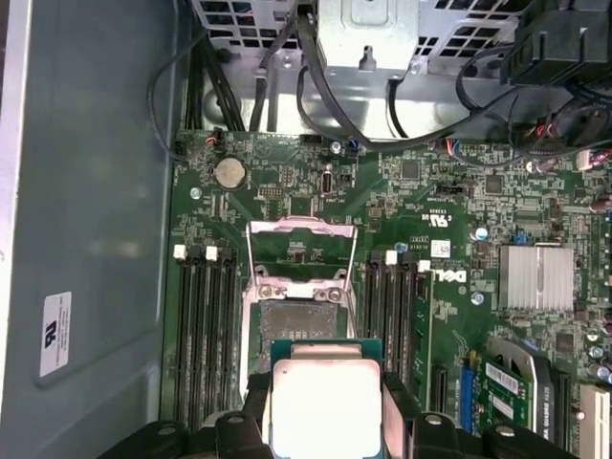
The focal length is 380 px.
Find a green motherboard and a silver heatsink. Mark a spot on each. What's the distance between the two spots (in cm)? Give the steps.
Green motherboard: pixel (447, 229), depth: about 25.9 cm
Silver heatsink: pixel (536, 274), depth: about 24.4 cm
Difference across the image: about 6.1 cm
Depth difference = 25.9 - 24.4 = 1.5 cm
Total distance = sqrt(difference across the image^2 + depth difference^2) = sqrt(6.1^2 + 1.5^2) = 6.3 cm
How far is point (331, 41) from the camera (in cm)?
18.0
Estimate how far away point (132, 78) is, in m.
0.196
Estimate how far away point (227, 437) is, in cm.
9.7
